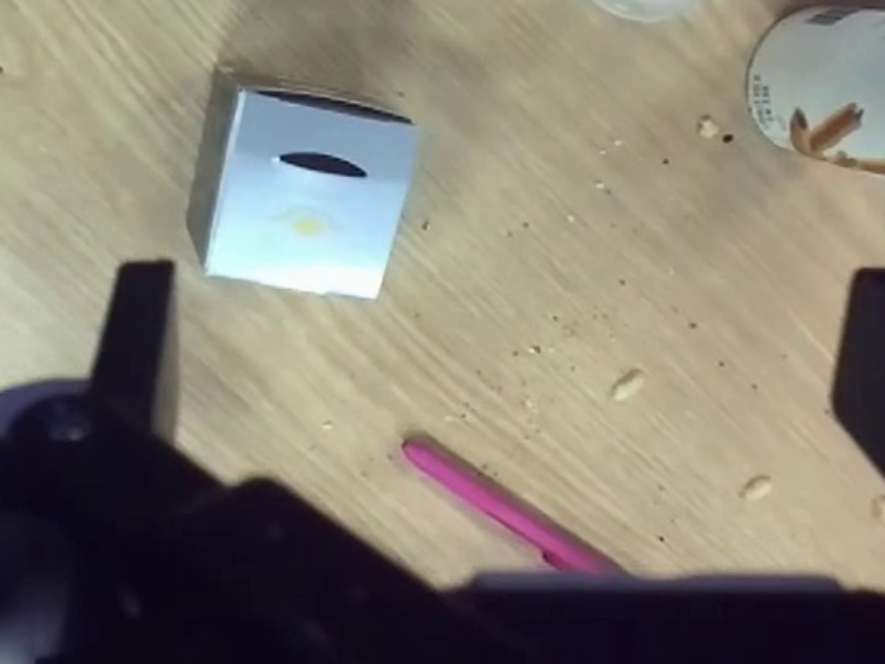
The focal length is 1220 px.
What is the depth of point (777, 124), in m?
0.54
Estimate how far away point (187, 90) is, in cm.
50.4
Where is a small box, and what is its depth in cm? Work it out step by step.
Pixel: (308, 155)
Opposite edges: (280, 285), (320, 92)
Size in the image = sqrt((320 - 280)^2 + (285 - 92)^2) = 197 px
Actual size ≈ 7.1 cm
Distance = focal length * actual size / size in the image = 1220 * 7.1 / 197 = 44.0 cm
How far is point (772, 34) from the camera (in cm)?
54.6
